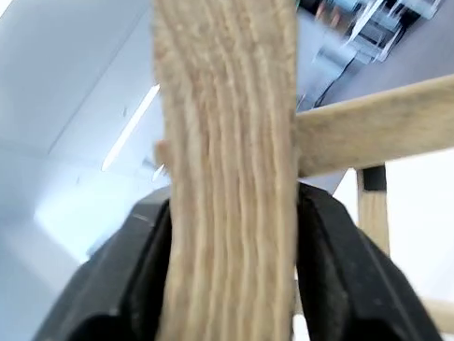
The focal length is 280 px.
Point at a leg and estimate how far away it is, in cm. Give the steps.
Location: (412, 117)
Opposite edges: (414, 83), (429, 151)
Span in pixels = sqrt((429 - 414)**2 + (151 - 83)**2) = 70 px
Real span ~ 2.2 cm
Distance from the camera = focal length * real span / span in pixels = 280 * 2.2 / 70 = 8.8 cm
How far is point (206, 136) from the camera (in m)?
0.072
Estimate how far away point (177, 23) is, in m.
0.078
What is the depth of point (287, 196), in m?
0.070
